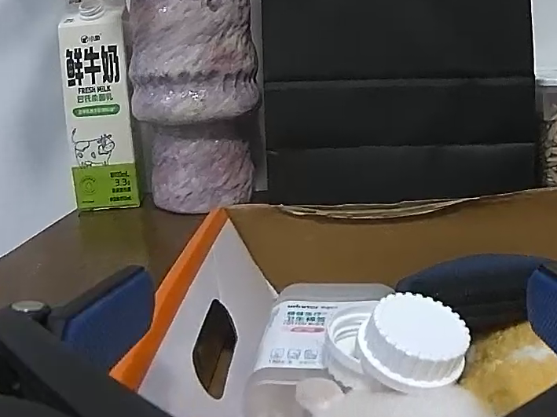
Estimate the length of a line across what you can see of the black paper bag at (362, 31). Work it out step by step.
Physical size ≈ 25.4 cm
Edge pixels: (263, 36), (530, 24)
Size in pixels = √((530 - 263)² + (36 - 24)²) = 267 px
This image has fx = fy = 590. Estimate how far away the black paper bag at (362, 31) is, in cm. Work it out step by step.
Distance from the camera = focal length × physical size / size in pixels = 590 × 25.4 / 267 = 56.1 cm
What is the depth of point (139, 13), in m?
0.55
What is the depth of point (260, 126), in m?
0.62
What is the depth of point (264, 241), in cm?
35.7
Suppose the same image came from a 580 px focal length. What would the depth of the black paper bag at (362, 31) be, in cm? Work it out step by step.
Distance from the camera = focal length × physical size / size in pixels = 580 × 25.4 / 267 = 55.2 cm
